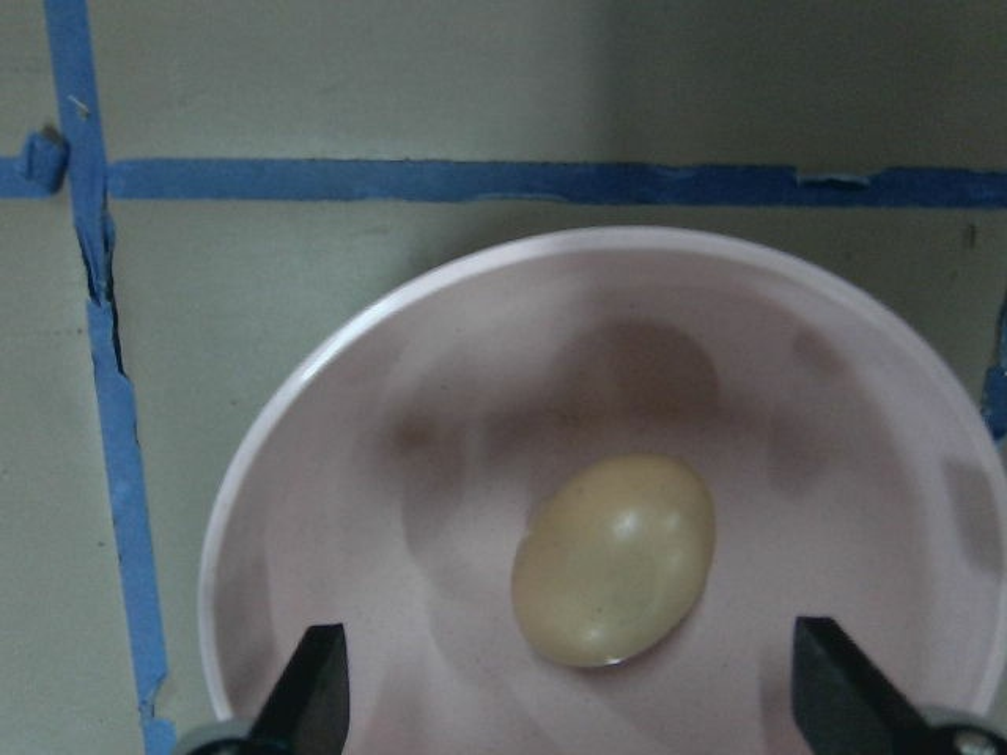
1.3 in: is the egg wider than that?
yes

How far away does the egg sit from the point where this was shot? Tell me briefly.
6.5 in or so.

